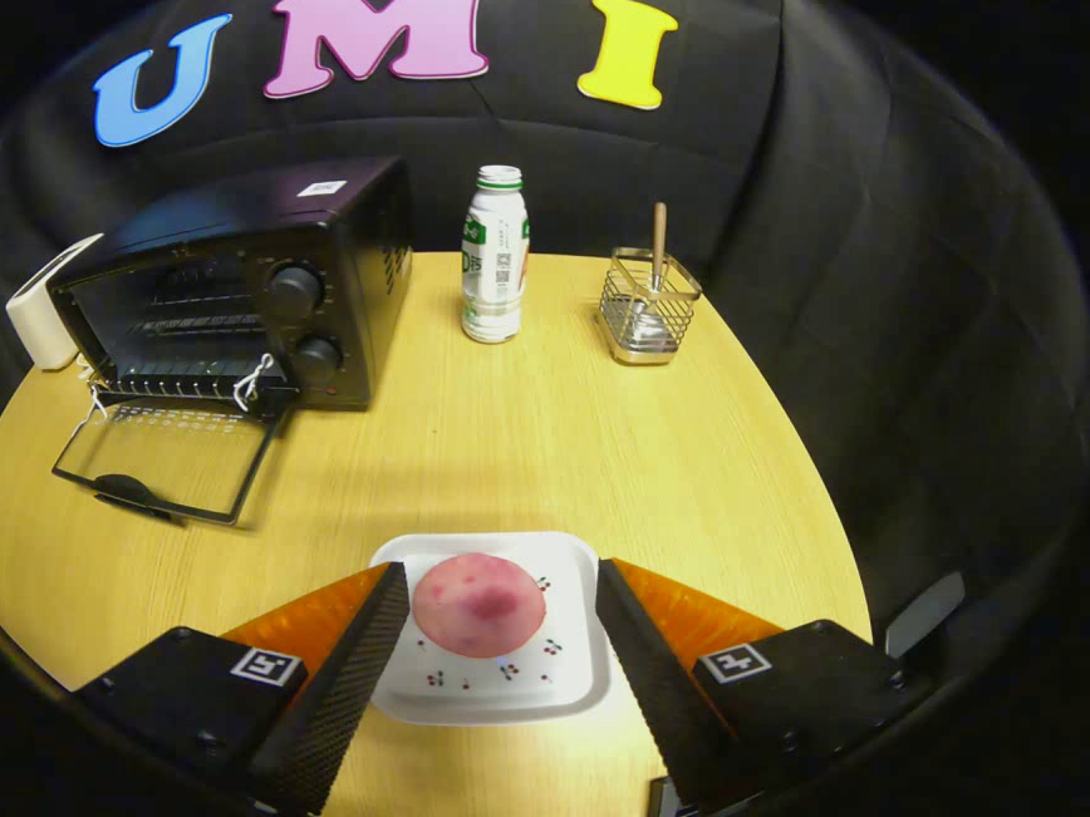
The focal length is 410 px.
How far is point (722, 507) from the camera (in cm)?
30.2
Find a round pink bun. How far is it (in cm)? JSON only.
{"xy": [479, 604], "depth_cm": 23.5}
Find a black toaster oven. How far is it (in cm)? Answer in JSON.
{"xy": [248, 290], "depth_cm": 24.0}
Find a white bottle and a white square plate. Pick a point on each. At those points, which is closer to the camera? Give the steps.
White bottle: pixel (494, 256), depth ≈ 35.8 cm
White square plate: pixel (559, 674), depth ≈ 20.2 cm
Compare the depths: 20.2 < 35.8
Closer to the camera: white square plate
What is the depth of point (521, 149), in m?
0.559
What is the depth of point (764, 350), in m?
0.798
